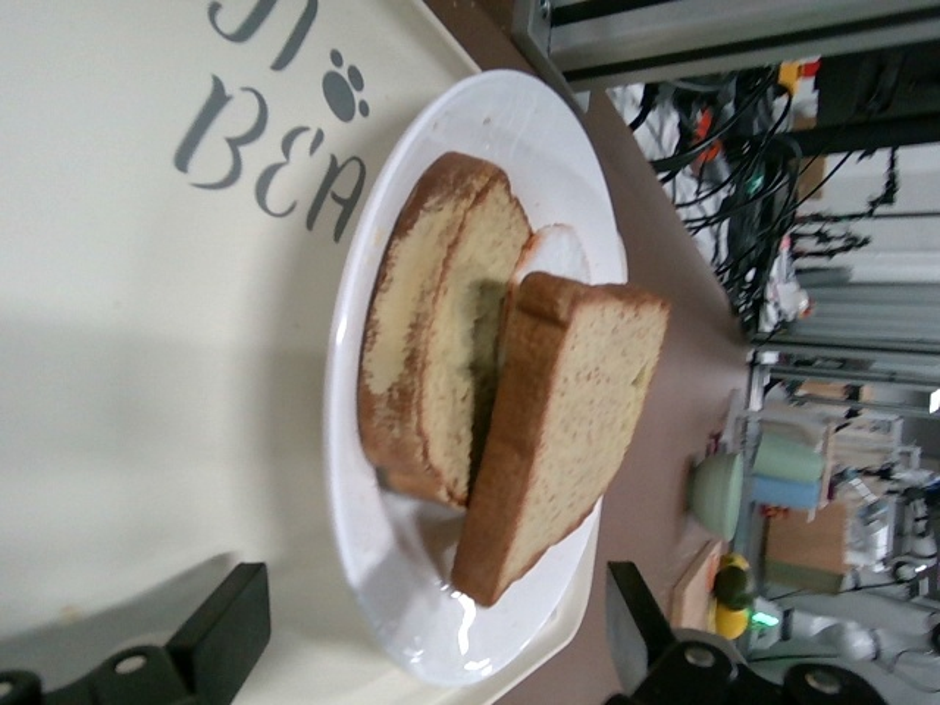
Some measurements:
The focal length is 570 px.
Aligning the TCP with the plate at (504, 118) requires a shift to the right.
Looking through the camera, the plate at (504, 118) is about 19.4 centimeters away.
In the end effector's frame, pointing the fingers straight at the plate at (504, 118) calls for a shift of 2.0 centimeters right and 14.1 centimeters up.
